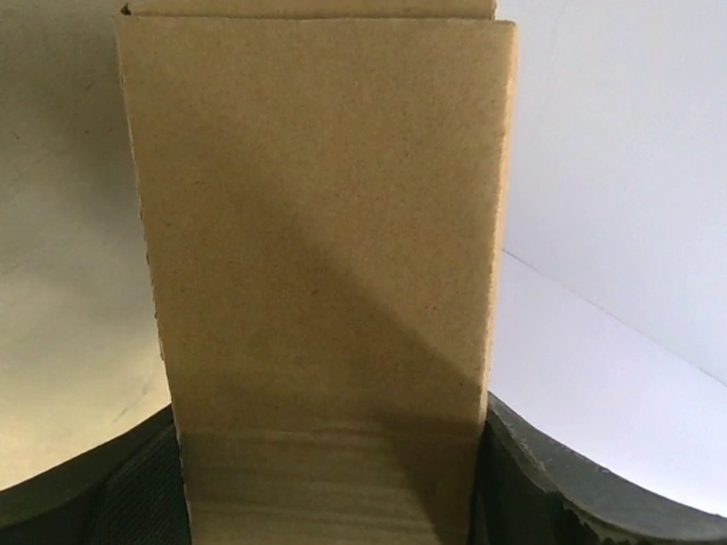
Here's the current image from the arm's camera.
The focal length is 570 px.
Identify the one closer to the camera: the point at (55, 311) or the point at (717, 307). Going with the point at (55, 311).
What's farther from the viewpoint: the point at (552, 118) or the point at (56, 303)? The point at (552, 118) is deeper.
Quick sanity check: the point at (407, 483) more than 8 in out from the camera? No.
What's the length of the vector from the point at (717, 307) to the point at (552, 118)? That's roughly 14.3 in.
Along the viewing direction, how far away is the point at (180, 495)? The camera is 4.2 in from the point at (180, 495).
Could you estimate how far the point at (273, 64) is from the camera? About 3.3 in from the camera.
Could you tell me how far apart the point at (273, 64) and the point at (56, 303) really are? Close to 9.7 in.
